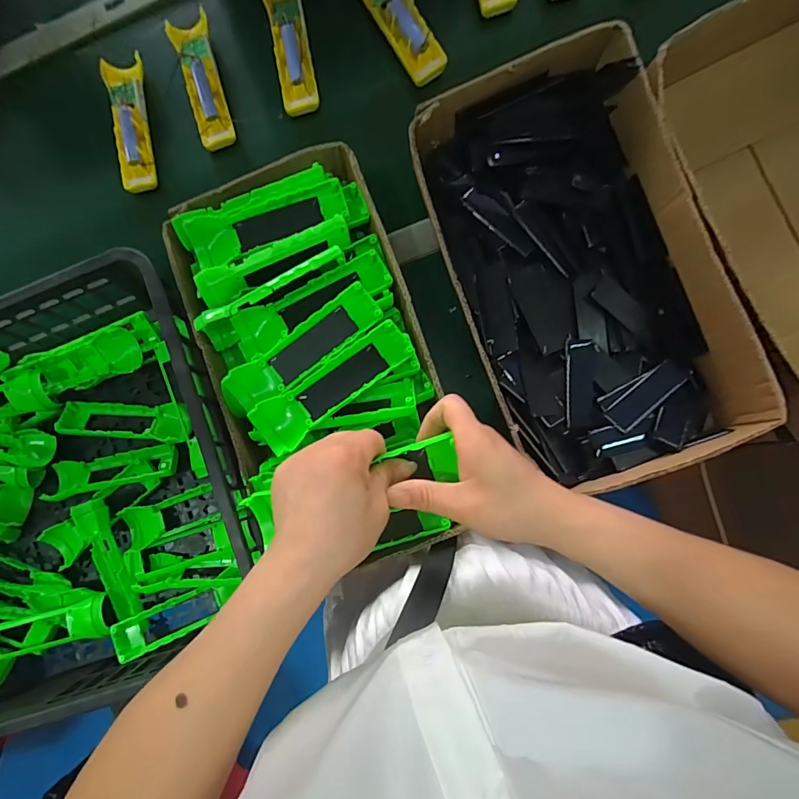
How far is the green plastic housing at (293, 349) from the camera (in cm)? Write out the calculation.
Opposite edges: (227, 403), (372, 298)
Physical span ≈ 17.6 cm
Apparent span = √((372 − 227)² + (403 − 298)²) = 179 px
Focal length ≈ 440 px
Distance = focal length × physical span ÷ apparent span = 440 × 17.6 ÷ 179 = 43.3 cm
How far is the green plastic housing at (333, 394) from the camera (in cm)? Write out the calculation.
Opposite edges: (260, 436), (410, 339)
Physical span ≈ 16.9 cm
Apparent span = √((410 − 260)² + (436 − 339)²) = 179 px
Distance = focal length × physical span ÷ apparent span = 440 × 16.9 ÷ 179 = 41.5 cm
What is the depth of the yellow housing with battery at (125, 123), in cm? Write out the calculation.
Opposite edges: (120, 67), (145, 192)
Physical span ≈ 16.4 cm
Apparent span = √((145 − 120)² + (192 − 67)²) = 127 px
Distance = focal length × physical span ÷ apparent span = 440 × 16.4 ÷ 127 = 56.8 cm
